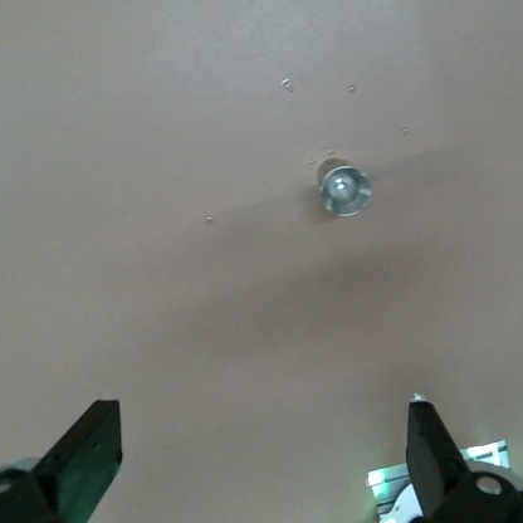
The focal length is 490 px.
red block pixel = Can't see any red block
